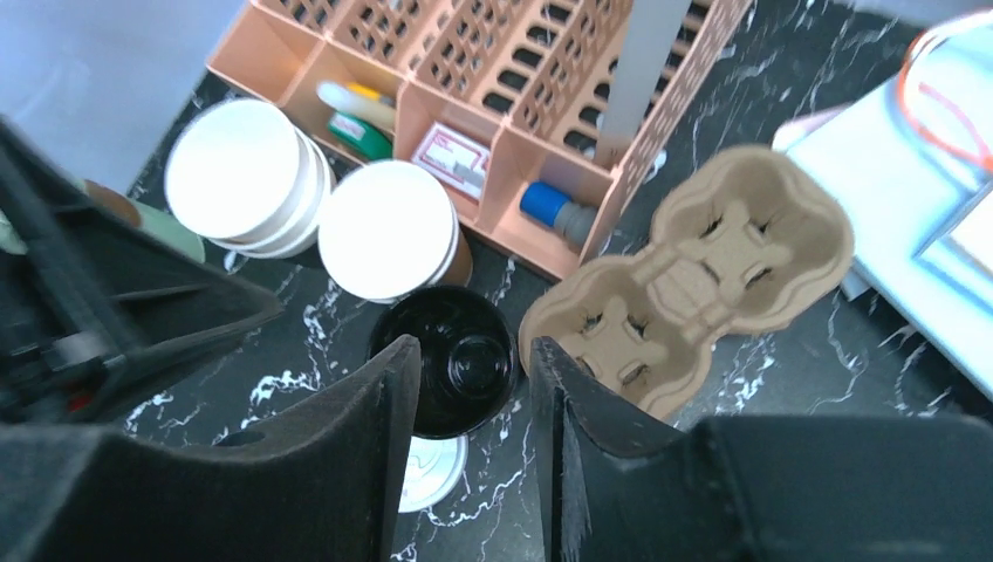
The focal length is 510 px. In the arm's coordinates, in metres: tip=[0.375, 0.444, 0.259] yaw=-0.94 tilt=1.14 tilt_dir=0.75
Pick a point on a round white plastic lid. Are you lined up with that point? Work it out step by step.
Round white plastic lid: at (232, 169)
Spot straight below the gripper: (560, 387)
Gap right in the picture ≈ -0.170 m
Gap up in the picture ≈ 0.122 m
Picture right, in the arm's axes = (cos(yaw), sin(yaw)) = (cos(-0.94), sin(-0.94)) = (0.590, -0.808)
Picture up, in the arm's axes = (-sin(yaw), cos(yaw)) = (0.808, 0.590)
Move = gap right × picture right + gap up × picture up = -0.170 × (0.590, -0.808) + 0.122 × (0.808, 0.590) = (-0.002, 0.209) m
Target = tip + move = (0.375, 0.444) + (-0.002, 0.209) = (0.373, 0.653) m
Length of the move = √((-0.002)² + 0.209²) = 0.209 m
Lined up (within 0.02 m)? 0.209 ≥ 0.02, so no
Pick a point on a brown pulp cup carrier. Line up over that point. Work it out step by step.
Brown pulp cup carrier: at (742, 258)
Spot straight below the gripper: (560, 387)
Gap right in the picture ≈ 0.131 m
Gap up in the picture ≈ 0.084 m
Picture right, in the arm's axes = (cos(yaw), sin(yaw)) = (cos(-0.94), sin(-0.94)) = (0.590, -0.808)
Picture up, in the arm's axes = (-sin(yaw), cos(yaw)) = (0.808, 0.590)
Move = gap right × picture right + gap up × picture up = 0.131 × (0.590, -0.808) + 0.084 × (0.808, 0.590) = (0.145, -0.056) m
Target = tip + move = (0.375, 0.444) + (0.145, -0.056) = (0.520, 0.388) m
Length of the move = √(0.145² + (-0.056)²) = 0.155 m
Lined up before the move (within 0.02 m)? 0.155 ≥ 0.02, so no
